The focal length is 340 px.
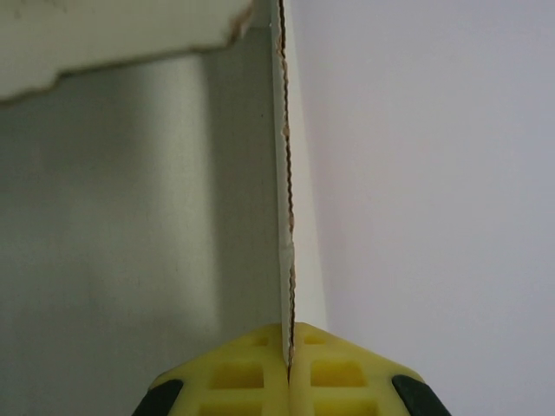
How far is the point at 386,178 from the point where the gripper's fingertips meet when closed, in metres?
0.398

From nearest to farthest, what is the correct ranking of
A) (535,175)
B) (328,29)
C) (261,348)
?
(261,348)
(535,175)
(328,29)

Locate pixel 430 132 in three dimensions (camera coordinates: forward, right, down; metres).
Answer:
(0.425, 0.191, -0.096)

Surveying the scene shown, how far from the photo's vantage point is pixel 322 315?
50.3cm

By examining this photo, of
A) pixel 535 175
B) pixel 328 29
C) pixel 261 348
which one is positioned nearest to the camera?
pixel 261 348

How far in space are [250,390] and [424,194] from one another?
0.433m

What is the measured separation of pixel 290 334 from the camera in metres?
0.079

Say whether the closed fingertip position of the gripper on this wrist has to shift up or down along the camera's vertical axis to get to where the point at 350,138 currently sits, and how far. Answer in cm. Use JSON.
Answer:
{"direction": "up", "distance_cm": 13.1}

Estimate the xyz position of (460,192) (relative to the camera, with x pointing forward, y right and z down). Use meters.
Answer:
(0.426, 0.229, -0.019)

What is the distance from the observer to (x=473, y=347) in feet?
1.495

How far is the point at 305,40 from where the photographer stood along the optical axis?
455 mm

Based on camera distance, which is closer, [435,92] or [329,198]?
[435,92]

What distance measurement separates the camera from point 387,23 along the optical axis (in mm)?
418

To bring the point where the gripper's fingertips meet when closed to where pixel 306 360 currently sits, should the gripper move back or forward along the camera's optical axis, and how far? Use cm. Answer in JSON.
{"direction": "back", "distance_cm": 2.3}

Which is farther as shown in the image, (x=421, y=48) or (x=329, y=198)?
(x=329, y=198)

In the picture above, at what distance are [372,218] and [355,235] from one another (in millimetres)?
35

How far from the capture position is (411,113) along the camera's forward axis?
43.0cm

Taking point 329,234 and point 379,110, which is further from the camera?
point 329,234

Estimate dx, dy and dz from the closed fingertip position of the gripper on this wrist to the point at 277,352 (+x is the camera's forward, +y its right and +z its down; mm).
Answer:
(-19, -1, -4)

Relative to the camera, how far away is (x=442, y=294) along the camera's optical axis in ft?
1.504

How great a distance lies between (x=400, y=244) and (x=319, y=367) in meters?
0.427

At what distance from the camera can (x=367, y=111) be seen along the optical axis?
449 mm

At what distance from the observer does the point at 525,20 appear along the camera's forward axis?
36.8 centimetres

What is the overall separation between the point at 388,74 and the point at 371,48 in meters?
0.040

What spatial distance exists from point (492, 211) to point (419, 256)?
0.344ft

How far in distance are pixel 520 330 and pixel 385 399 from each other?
19.30 inches

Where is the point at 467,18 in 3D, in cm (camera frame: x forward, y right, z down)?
(38.7, 21.8, -21.8)
